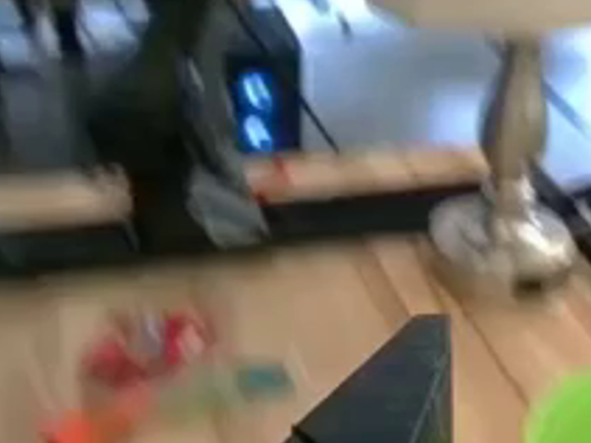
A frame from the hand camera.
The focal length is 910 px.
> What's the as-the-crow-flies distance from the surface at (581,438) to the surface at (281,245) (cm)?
33.9 cm.
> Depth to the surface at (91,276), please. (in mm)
707 mm.
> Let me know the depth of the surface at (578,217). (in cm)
74.3 cm.
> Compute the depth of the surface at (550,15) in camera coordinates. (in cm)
52.2 cm.
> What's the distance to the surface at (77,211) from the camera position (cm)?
76.6 cm.
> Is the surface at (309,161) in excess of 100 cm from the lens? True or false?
False.
